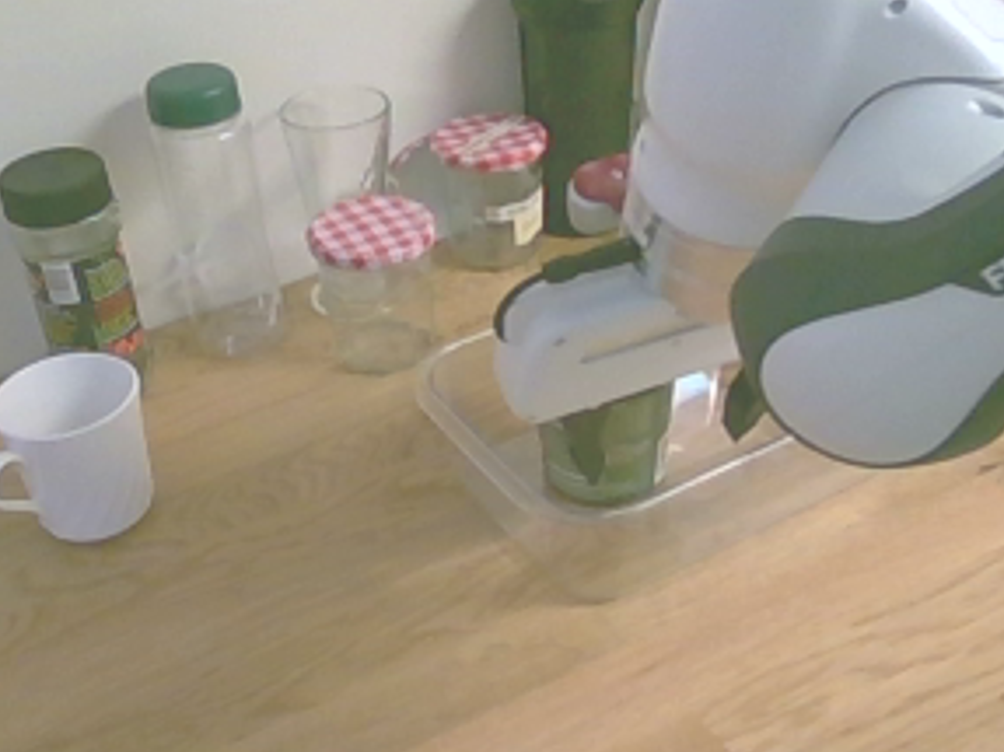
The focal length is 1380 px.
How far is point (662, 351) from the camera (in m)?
0.638
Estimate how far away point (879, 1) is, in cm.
45.8
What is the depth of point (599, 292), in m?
0.599
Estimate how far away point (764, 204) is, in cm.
53.4
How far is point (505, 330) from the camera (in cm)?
60.6
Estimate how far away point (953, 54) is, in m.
0.465
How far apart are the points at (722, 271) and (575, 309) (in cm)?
6.7
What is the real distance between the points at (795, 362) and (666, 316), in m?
0.173
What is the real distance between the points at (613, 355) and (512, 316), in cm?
5.7
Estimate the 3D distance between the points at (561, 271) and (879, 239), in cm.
18.7
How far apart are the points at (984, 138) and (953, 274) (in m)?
0.078
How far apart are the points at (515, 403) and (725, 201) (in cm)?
14.7
